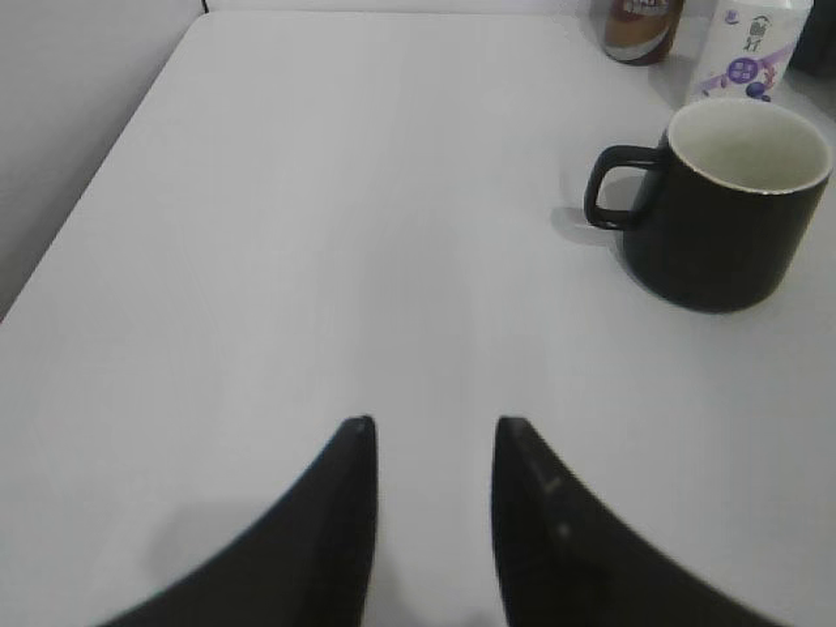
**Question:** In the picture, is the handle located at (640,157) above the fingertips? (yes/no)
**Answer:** Yes

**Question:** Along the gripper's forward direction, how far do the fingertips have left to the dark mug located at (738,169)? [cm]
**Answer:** 28 cm

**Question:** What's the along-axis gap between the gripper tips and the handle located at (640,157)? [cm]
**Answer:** 25 cm

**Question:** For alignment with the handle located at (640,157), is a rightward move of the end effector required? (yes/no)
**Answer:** Yes

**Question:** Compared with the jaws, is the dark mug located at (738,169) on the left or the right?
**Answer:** Right

